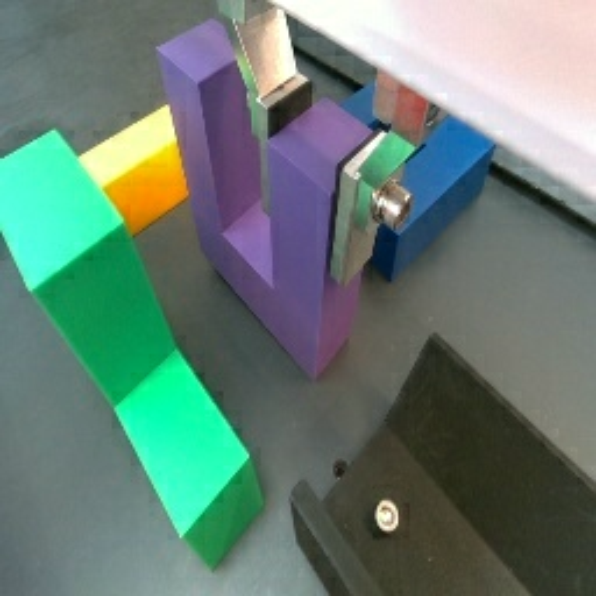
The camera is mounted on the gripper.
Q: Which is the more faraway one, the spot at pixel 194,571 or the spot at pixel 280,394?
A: I'd go with the spot at pixel 280,394.
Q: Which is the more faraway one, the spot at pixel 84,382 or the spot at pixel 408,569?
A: I'd go with the spot at pixel 84,382.
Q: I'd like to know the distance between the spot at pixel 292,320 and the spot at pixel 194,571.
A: Best guess: 0.098m.
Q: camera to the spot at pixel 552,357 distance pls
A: It's about 0.195m away.
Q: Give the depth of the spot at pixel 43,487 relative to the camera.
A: I'd estimate 0.177m.
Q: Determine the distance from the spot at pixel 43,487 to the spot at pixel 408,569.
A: Best guess: 0.173m.
